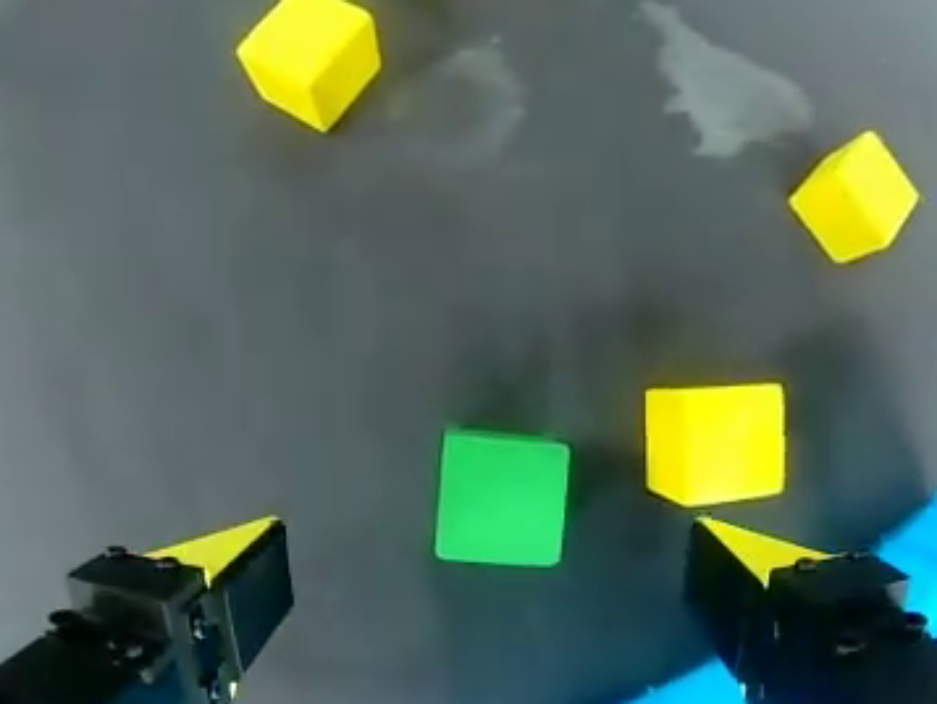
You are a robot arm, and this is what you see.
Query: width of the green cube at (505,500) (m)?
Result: 0.029 meters
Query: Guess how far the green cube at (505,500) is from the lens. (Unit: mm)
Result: 121 millimeters
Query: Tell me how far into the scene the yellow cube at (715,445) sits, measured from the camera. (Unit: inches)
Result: 5.0 inches
